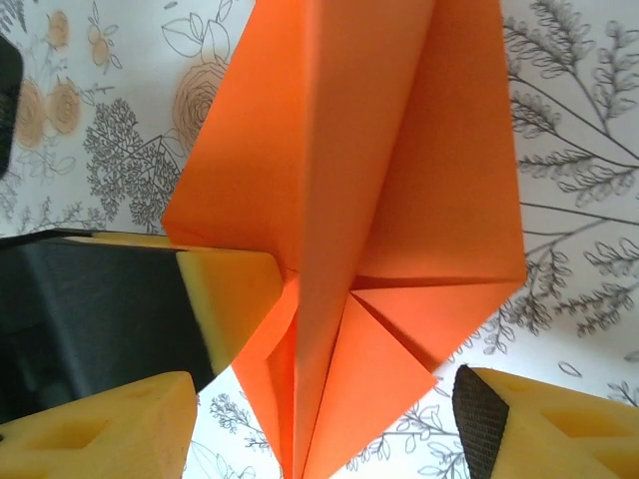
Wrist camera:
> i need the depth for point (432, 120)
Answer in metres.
0.114 m
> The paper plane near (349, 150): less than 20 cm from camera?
Yes
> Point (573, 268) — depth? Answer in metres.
0.103 m
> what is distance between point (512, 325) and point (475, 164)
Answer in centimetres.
4.8 cm
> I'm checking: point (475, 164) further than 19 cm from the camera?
No
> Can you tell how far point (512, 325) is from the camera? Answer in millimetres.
113 mm
